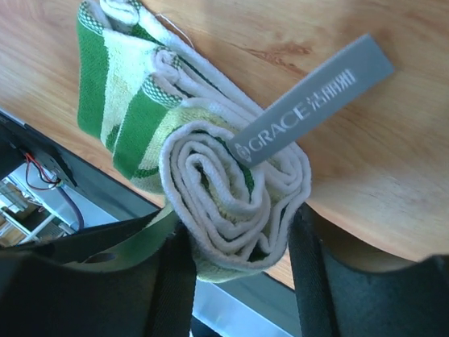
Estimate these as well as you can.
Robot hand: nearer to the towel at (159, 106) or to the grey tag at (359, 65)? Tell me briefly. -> Closer one's the towel.
